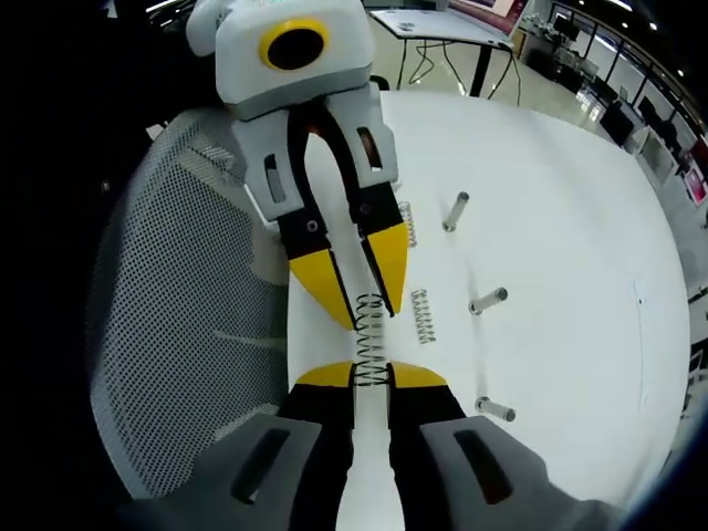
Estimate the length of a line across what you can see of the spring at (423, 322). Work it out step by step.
True span ≈ 5.3 cm
Opposite edges: (418, 289), (427, 342)
Span in the image = sqrt((427 - 418)^2 + (342 - 289)^2) = 54 px
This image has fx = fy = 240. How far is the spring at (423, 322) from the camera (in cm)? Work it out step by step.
Depth = focal length * true span / span in the image = 240 * 5.3 / 54 = 23.6 cm
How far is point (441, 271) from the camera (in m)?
0.236
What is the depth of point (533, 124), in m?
0.348
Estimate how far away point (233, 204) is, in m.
0.214
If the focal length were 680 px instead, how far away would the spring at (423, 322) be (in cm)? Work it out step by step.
Depth = focal length * true span / span in the image = 680 * 5.3 / 54 = 66.7 cm
